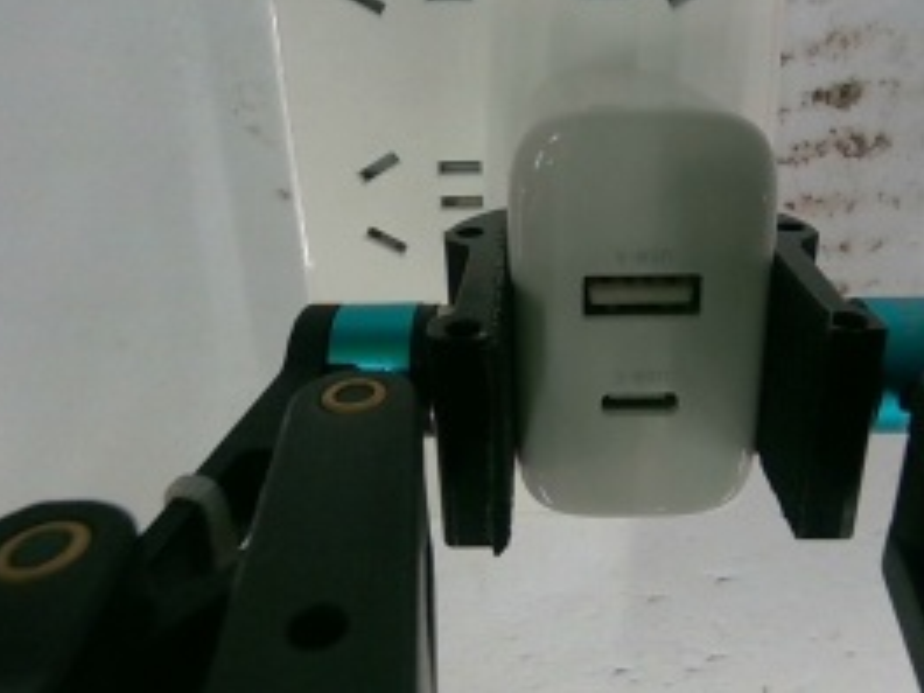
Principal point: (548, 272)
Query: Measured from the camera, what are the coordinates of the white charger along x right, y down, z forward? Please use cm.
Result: (1.1, -1.1, 8.8)
